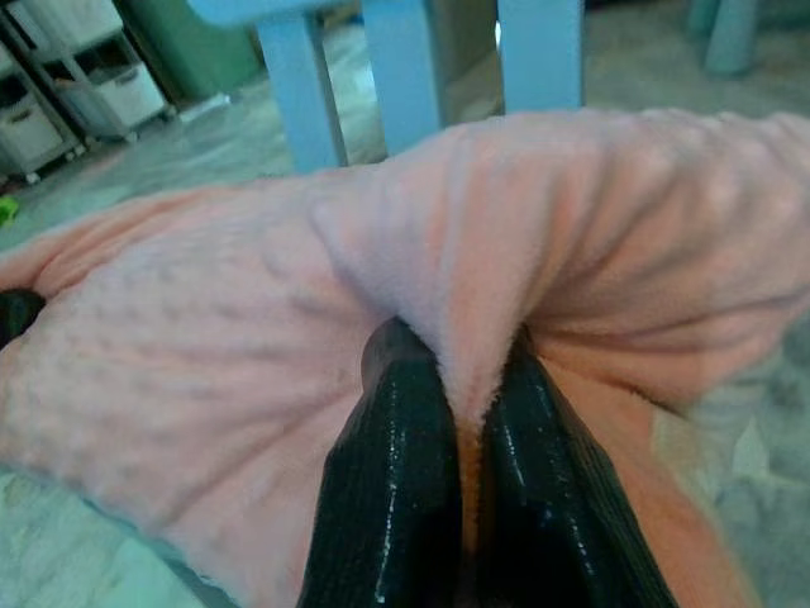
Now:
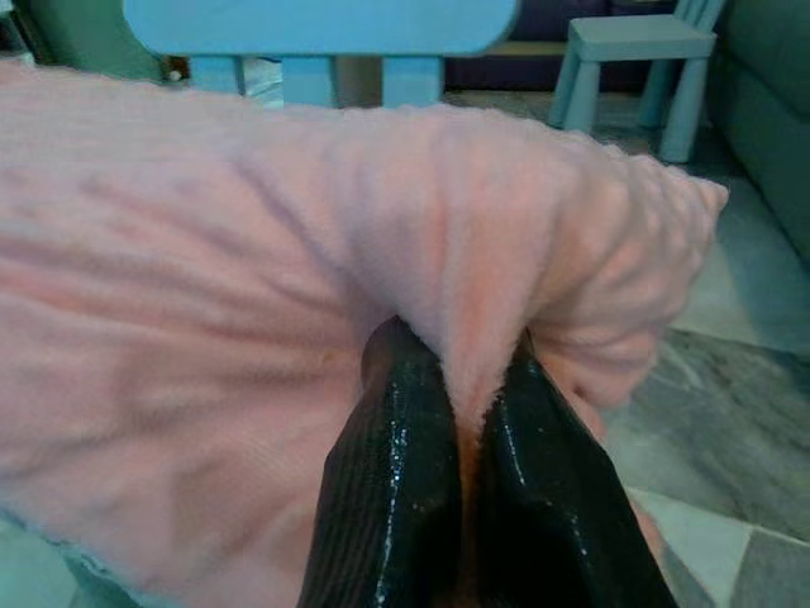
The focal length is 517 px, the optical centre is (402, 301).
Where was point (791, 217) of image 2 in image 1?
out of view
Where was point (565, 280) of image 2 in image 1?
moved
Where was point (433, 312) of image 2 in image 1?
moved
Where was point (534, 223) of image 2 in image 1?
moved
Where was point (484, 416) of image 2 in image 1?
on the gripper
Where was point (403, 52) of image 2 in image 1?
out of view
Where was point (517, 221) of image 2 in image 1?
moved
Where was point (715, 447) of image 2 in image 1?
out of view
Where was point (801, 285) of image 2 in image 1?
out of view
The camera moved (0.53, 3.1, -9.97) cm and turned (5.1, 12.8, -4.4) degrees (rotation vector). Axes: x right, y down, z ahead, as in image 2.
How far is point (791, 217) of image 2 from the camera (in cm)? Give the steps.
In image 1: out of view, so can't triangulate
Depth ≈ 87.5 cm
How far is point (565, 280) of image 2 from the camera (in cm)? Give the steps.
In image 1: it moved, so can't triangulate
Depth ≈ 9.3 cm
